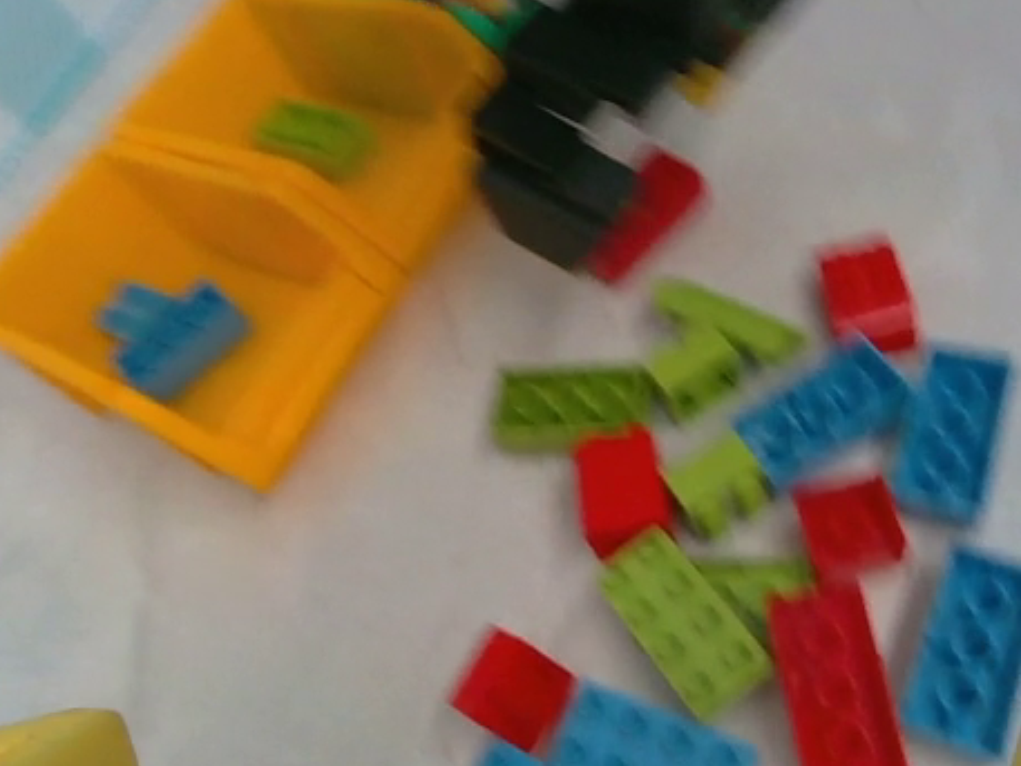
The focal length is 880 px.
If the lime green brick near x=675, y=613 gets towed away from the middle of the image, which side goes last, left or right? left
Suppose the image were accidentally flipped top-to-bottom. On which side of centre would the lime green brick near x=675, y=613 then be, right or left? right
